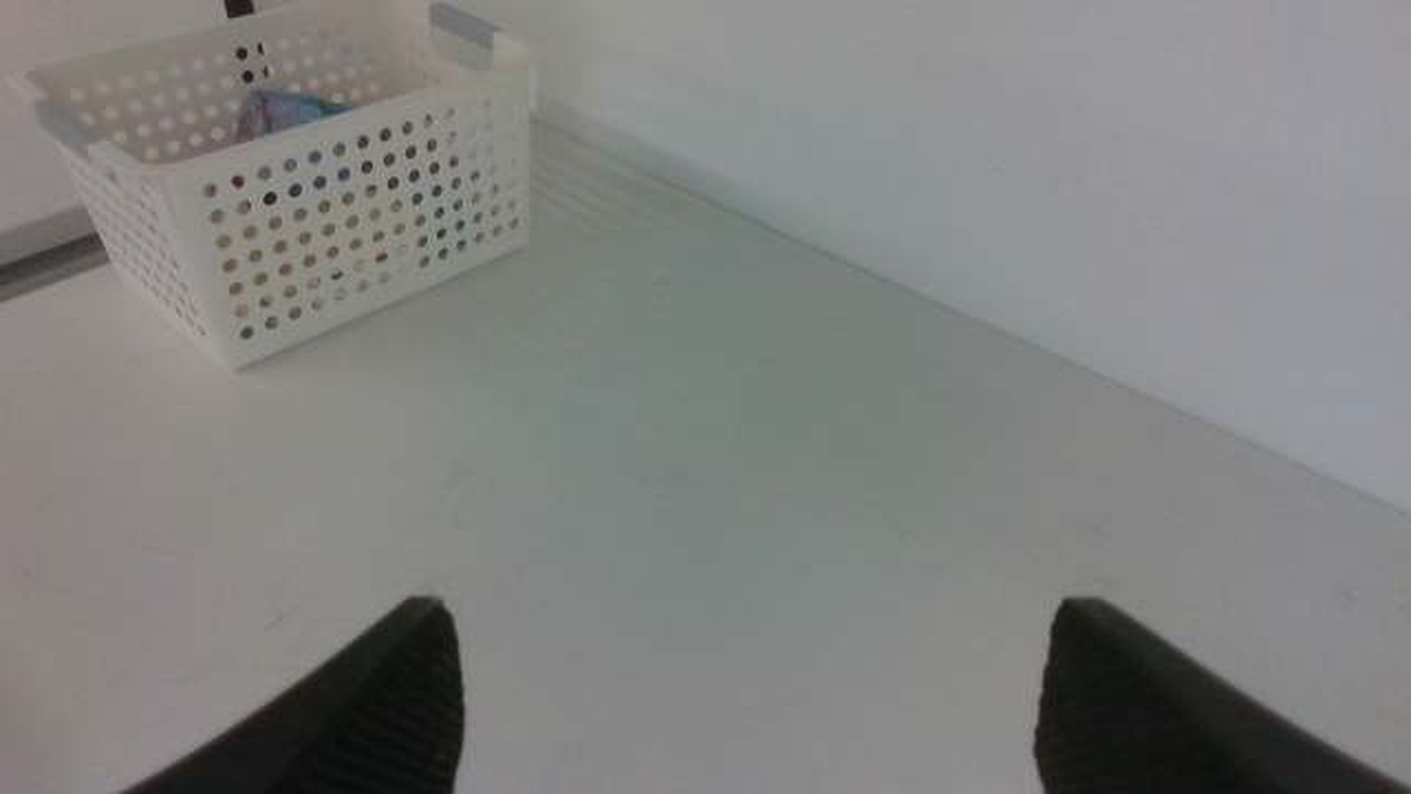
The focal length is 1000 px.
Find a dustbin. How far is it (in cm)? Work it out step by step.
Pixel: (309, 199)
Endpoints: (98, 227), (529, 122)
Size in the image = sqrt((529 - 98)**2 + (227 - 122)**2) = 444 px
Physical size ~ 27.0 cm
Depth = focal length * physical size / size in the image = 1000 * 27.0 / 444 = 60.8 cm
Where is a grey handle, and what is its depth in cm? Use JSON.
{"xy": [477, 34], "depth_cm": 69.2}
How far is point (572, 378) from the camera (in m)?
0.632
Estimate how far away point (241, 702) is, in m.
0.445
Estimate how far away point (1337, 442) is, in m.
0.580
